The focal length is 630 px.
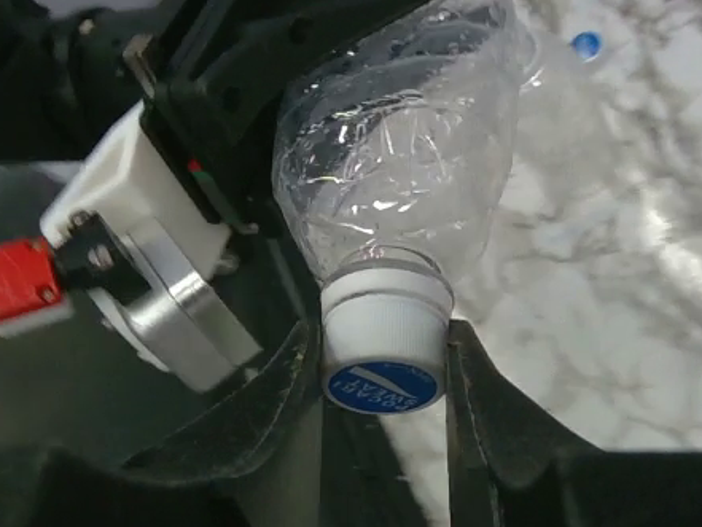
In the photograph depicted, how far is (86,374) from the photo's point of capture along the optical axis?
73.2cm

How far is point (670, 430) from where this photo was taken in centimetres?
41.0

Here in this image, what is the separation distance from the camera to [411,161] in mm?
174

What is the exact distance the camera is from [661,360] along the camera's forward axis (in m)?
0.42

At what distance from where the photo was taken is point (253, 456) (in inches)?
2.95

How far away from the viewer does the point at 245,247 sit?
647mm

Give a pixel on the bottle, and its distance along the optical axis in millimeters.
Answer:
(403, 137), 180 millimeters

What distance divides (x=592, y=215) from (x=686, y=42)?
15.2 cm

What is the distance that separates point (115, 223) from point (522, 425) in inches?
5.52

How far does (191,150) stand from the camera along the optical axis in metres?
0.20

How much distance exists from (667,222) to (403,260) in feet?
1.20

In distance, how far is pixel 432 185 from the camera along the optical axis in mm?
170

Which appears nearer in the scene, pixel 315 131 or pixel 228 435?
pixel 228 435

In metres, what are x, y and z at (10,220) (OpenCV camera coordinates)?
(-0.445, -0.057, 0.864)

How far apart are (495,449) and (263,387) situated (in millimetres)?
43

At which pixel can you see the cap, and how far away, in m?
(387, 346), 0.130 m

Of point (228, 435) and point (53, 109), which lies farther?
point (53, 109)

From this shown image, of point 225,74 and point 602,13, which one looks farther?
point 602,13

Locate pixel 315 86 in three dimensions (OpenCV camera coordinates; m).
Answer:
(-0.011, -0.058, 0.205)
